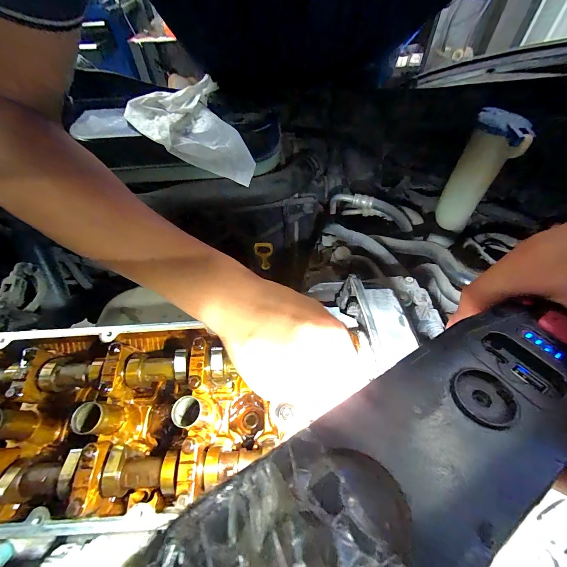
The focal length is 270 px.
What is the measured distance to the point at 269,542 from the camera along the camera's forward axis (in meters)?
0.078

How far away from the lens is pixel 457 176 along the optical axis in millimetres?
361

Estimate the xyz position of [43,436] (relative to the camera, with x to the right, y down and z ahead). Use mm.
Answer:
(-255, 163, 289)

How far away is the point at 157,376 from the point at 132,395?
0.042 metres

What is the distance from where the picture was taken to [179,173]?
1.358 feet

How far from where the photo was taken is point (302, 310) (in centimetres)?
20.0

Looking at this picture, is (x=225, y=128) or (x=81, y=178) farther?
(x=225, y=128)

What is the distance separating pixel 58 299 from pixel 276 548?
0.537 metres

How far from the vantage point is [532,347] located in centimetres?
12.5

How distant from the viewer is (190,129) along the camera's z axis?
1.164ft

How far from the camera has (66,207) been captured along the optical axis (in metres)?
0.211

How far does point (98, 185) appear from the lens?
0.230m

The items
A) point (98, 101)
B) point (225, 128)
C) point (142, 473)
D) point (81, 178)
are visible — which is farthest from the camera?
point (98, 101)

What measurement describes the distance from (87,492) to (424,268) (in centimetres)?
48.2

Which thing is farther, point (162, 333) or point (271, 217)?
point (271, 217)

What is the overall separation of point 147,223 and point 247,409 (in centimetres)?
25.8

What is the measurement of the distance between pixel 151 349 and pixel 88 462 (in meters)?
0.124

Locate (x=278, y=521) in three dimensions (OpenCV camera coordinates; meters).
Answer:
(-0.001, 0.071, 0.081)

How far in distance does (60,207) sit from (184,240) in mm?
93

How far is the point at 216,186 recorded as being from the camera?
0.440m

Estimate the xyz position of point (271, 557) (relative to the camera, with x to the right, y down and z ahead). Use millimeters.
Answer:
(-3, 76, 76)

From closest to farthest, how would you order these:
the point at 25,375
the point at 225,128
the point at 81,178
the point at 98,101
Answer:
the point at 81,178 → the point at 25,375 → the point at 225,128 → the point at 98,101

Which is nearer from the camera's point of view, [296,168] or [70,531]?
[70,531]
